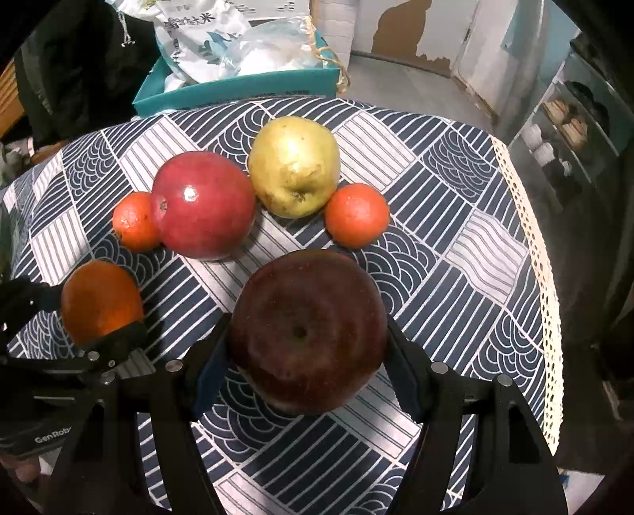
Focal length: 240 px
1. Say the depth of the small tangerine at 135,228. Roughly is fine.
6 in.
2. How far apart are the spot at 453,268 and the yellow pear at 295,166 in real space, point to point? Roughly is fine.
It's about 6 in.
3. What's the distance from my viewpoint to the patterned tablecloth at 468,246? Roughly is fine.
Close to 7 in.
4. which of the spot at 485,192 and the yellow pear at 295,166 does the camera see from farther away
The spot at 485,192 is the more distant one.
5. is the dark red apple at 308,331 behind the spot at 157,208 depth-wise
no
